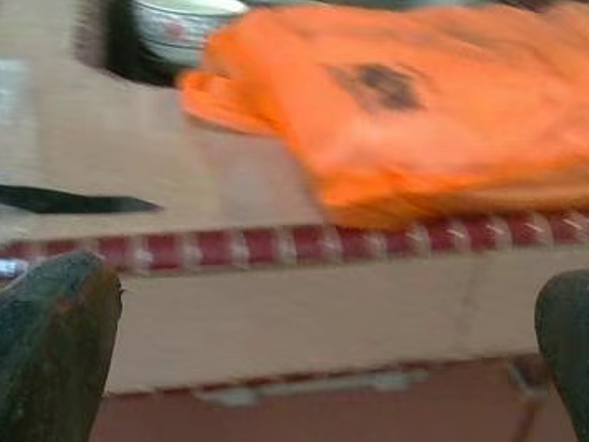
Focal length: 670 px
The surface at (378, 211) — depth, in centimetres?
27.7 cm.
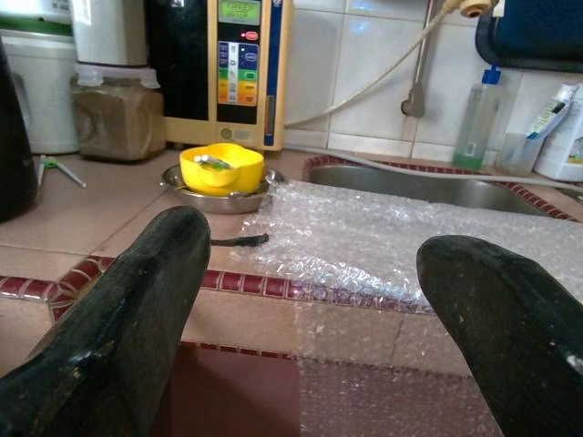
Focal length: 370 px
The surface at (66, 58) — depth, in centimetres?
56.0 cm.
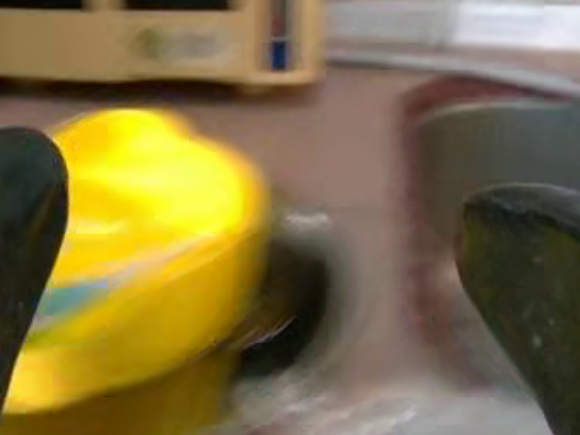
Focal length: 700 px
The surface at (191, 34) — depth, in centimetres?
39.3 cm.
